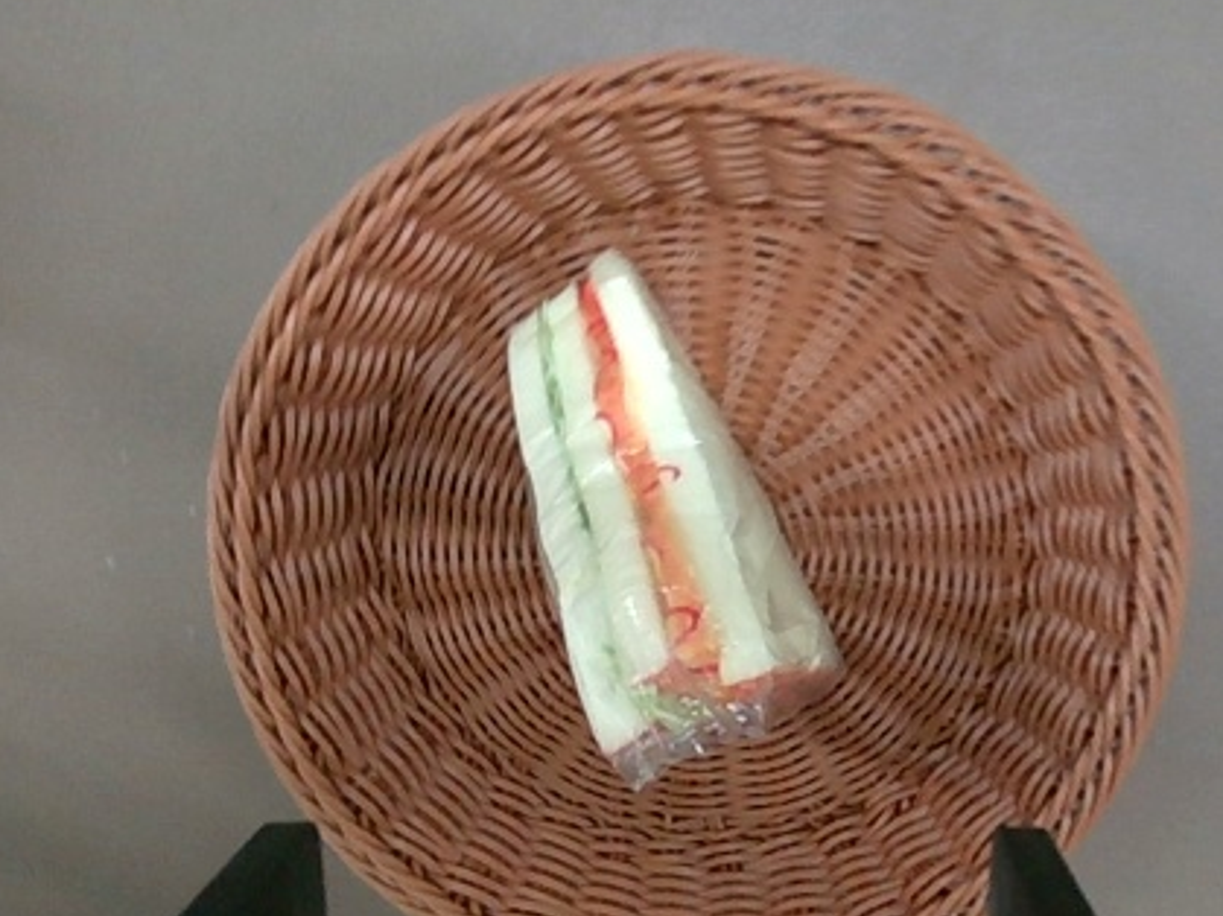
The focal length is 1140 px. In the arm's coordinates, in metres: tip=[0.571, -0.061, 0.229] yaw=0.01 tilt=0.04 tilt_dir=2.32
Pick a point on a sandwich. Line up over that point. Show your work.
Sandwich: pixel (658, 526)
Going straight down, the gripper lands at: (705, 640)
Offset right in the image ~ -0.013 m
Offset up in the image ~ 0.024 m
Image right, in the arm's axes = (cos(yaw), sin(yaw)) = (cos(0.01), sin(0.01)) = (1.000, 0.010)
Image up, in the arm's axes = (-sin(yaw), cos(yaw)) = (-0.010, 1.000)
Move = offset right * image right + offset up * image up = -0.013 * (1.000, 0.010) + 0.024 * (-0.010, 1.000) = (-0.013, 0.024) m
Target = tip + move = (0.571, -0.061) + (-0.013, 0.024) = (0.558, -0.037) m
Length of the move = sqrt((-0.013)**2 + 0.024**2) = 0.027 m
Already lined up (within 0.02 m)? 0.027 >= 0.02, so no
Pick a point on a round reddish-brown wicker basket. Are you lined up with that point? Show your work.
Round reddish-brown wicker basket: pixel (976, 412)
Going straight down, the gripper lands at: (705, 640)
Offset right in the image ~ 0.082 m
Offset up in the image ~ 0.044 m
Image right, in the arm's axes = (cos(yaw), sin(yaw)) = (cos(0.01), sin(0.01)) = (1.000, 0.010)
Image up, in the arm's axes = (-sin(yaw), cos(yaw)) = (-0.010, 1.000)
Move = offset right * image right + offset up * image up = 0.082 * (1.000, 0.010) + 0.044 * (-0.010, 1.000) = (0.082, 0.045) m
Target = tip + move = (0.571, -0.061) + (0.082, 0.045) = (0.653, -0.016) m
Length of the move = sqrt(0.082**2 + 0.045**2) = 0.094 m
Lined up (within 0.02 m)? 0.094 >= 0.02, so no
